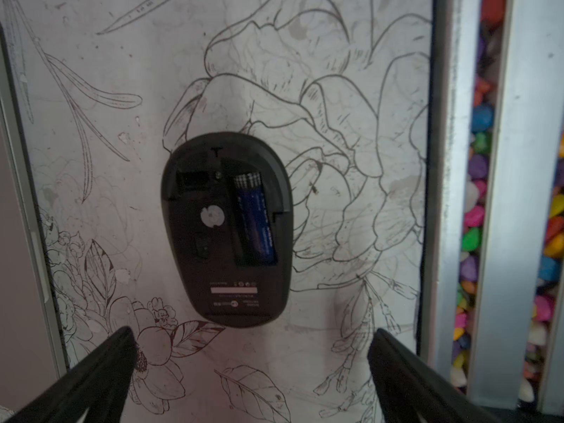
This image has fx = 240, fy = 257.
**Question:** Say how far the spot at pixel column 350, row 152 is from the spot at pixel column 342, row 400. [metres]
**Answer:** Best guess: 0.147 m.

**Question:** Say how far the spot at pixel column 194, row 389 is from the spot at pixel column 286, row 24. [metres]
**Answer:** Best guess: 0.226 m.

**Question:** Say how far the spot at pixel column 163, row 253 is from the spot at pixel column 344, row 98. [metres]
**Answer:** Best guess: 0.130 m.

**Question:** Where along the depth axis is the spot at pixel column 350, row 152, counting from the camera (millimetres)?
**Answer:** 116 mm, roughly.

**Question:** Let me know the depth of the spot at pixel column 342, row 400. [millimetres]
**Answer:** I'd say 161 mm.

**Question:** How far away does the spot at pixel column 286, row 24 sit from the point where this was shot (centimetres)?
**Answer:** The depth is 10.4 cm.

